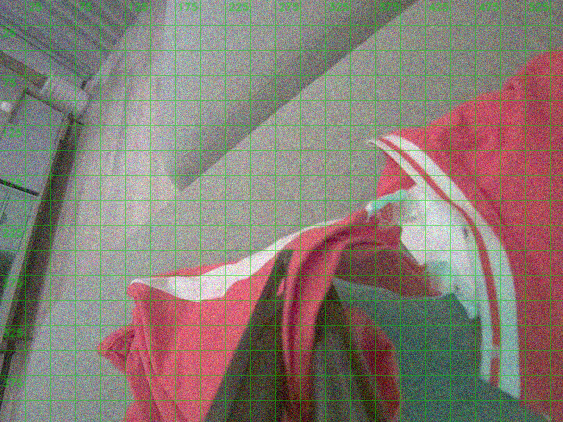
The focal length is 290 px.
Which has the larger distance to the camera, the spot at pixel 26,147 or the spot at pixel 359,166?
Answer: the spot at pixel 26,147
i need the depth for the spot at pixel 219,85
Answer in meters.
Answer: roughly 0.491m
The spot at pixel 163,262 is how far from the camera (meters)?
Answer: roughly 0.342m
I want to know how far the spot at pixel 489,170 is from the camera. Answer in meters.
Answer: roughly 0.140m
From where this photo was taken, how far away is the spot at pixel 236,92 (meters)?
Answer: roughly 0.470m
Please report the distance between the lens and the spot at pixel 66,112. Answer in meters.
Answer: roughly 2.714m
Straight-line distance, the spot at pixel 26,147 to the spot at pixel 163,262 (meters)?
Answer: roughly 2.624m
